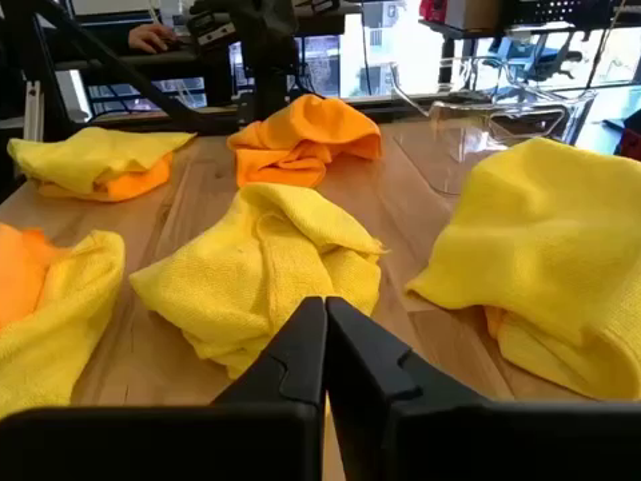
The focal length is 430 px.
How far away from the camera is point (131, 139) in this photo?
0.577m

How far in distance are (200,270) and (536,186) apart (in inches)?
10.28

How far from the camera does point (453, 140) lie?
2.181 ft

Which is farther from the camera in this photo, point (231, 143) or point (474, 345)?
point (231, 143)

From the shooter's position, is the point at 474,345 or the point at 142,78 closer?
the point at 474,345

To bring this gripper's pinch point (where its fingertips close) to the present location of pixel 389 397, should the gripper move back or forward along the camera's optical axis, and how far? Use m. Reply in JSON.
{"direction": "back", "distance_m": 0.048}

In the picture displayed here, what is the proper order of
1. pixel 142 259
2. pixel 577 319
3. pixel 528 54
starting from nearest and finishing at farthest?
pixel 577 319
pixel 142 259
pixel 528 54

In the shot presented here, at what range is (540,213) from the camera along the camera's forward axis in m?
0.329

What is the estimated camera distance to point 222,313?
0.867ft

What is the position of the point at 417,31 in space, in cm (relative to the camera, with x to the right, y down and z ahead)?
(71.7, -156.3, 329.2)

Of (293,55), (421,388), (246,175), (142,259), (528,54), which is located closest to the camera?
(421,388)

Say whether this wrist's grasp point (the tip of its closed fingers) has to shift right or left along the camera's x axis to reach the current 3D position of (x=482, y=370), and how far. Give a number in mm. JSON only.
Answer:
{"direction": "right", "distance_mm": 106}

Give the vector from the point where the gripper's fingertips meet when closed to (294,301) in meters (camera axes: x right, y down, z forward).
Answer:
(-0.019, 0.019, 0.161)

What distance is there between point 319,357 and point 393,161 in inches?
22.01

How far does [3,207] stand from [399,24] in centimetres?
340.1

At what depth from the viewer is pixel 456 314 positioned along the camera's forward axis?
0.343 metres

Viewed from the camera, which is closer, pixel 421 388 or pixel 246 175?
pixel 421 388

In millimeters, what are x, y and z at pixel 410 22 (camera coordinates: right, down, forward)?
(668, -1633, 3287)

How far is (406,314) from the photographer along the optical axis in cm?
34.4

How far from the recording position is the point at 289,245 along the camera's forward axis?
317mm

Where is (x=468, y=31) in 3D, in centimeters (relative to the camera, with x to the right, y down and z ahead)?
(83.7, -119.4, 253.3)

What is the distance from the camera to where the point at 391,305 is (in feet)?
1.158

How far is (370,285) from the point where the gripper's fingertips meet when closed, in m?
0.211

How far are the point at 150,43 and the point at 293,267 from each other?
3.295 feet

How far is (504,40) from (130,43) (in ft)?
8.073

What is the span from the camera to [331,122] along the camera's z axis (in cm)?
57.5

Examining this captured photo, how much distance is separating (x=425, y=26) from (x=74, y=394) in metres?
3.428
